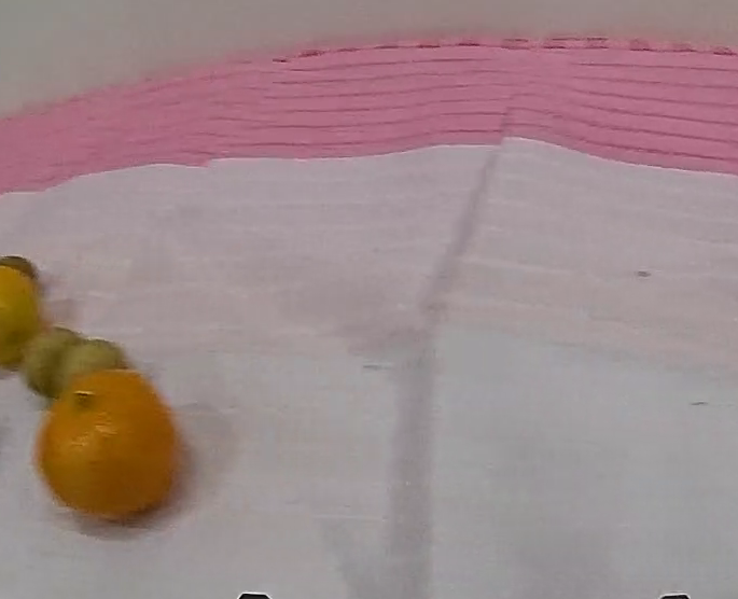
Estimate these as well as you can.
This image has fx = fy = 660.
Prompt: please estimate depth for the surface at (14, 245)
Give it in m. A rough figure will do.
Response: 0.31 m

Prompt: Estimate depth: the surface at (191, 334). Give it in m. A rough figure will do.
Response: 0.22 m

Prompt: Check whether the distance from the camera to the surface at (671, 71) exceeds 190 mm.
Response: yes

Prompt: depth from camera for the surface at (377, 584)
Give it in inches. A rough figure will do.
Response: 5 in

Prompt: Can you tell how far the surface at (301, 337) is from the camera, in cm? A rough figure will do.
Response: 20 cm

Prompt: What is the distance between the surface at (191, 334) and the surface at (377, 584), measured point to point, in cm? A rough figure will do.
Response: 11 cm

